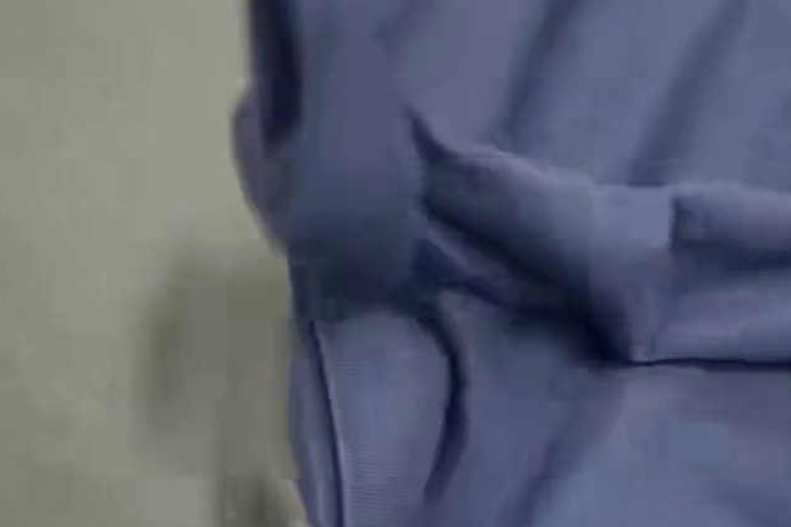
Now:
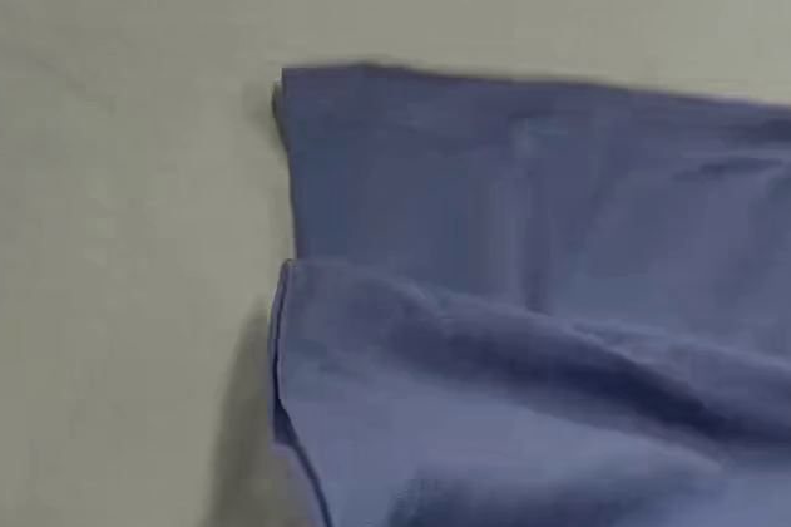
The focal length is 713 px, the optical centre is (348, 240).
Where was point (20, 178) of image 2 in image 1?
out of view
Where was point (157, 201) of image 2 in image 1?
out of view
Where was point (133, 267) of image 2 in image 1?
out of view
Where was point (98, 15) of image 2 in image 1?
out of view
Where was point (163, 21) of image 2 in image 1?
out of view
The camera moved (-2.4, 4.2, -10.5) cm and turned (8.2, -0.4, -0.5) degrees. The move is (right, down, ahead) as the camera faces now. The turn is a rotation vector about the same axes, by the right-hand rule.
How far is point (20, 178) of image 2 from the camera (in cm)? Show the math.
In image 1: out of view, so can't triangulate
Estimated depth ≈ 27.4 cm
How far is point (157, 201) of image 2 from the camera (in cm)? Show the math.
In image 1: out of view, so can't triangulate
Estimated depth ≈ 27.4 cm
